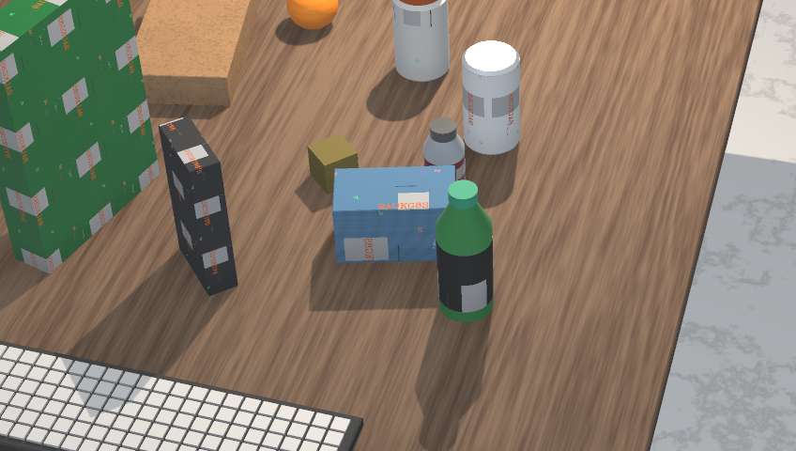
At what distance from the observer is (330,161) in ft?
6.578

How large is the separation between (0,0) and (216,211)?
0.678 m

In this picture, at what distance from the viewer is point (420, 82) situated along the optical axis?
7.146 ft

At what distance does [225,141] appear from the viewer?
210.8 centimetres

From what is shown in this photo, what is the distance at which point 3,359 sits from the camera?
1.833 metres

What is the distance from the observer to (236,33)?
7.206ft

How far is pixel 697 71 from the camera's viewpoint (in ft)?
7.113

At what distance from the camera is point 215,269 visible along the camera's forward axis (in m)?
1.889

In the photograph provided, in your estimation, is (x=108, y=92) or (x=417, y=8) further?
(x=417, y=8)

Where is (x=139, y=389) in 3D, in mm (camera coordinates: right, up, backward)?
(-262, -166, -1788)

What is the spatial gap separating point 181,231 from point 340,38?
17.36 inches

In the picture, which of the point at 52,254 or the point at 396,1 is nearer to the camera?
the point at 52,254

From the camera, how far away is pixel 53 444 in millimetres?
1738

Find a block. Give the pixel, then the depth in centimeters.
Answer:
(330, 160), 200.6 centimeters

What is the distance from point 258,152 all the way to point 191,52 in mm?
174

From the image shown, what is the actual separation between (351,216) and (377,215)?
2.8 cm

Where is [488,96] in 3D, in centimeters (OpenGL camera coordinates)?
(10.3, 14.6, -200.4)

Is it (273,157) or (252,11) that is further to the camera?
(252,11)
